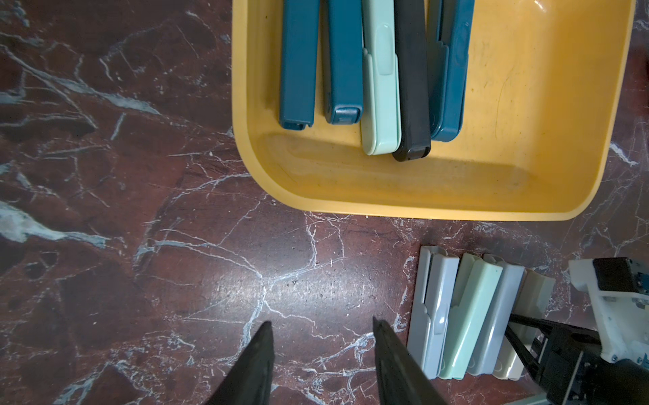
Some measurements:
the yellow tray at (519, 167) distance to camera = 11.3 inches
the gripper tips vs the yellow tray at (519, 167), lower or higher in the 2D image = lower
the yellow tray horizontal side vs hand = right
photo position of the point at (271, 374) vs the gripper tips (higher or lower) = lower
